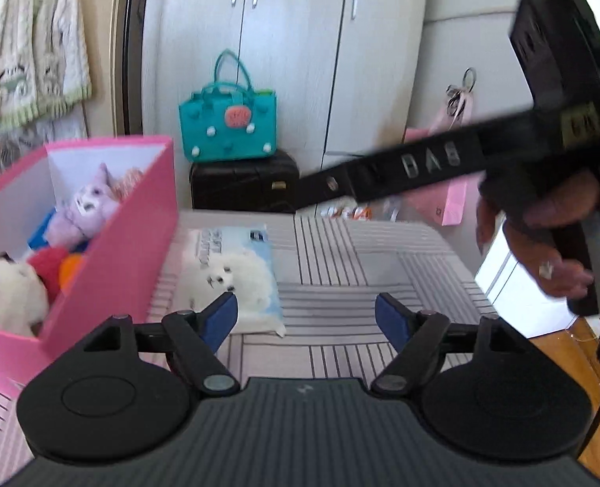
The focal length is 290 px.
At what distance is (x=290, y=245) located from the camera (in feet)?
1.155

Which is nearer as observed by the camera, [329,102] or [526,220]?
[526,220]

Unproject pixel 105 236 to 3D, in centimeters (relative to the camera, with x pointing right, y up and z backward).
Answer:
(-11.8, 0.3, -15.1)

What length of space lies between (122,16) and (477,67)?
51.81 inches

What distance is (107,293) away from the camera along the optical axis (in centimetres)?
15.5

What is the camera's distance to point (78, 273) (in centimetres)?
11.9

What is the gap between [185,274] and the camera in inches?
10.27

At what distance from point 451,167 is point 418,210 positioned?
91.6 cm

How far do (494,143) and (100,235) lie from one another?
199 millimetres

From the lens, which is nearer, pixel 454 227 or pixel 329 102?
pixel 454 227

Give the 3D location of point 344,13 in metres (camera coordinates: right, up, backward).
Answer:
(0.158, 0.820, -0.808)

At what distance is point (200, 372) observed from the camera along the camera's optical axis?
64 millimetres

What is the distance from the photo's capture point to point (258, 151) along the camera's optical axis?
2.946 ft

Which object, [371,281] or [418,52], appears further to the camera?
[418,52]

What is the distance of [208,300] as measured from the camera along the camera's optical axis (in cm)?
23.9

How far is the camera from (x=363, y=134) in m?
1.115

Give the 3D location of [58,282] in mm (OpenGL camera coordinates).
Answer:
(-230, -40, -208)

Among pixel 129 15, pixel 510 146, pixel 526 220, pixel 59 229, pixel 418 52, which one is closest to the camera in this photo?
pixel 510 146

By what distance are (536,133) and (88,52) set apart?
1.332 meters

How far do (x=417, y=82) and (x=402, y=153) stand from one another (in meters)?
1.214

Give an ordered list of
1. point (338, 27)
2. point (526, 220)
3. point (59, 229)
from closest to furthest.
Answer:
point (526, 220) → point (59, 229) → point (338, 27)

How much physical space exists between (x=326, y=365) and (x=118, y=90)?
4.097 ft

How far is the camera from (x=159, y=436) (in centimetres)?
4.3
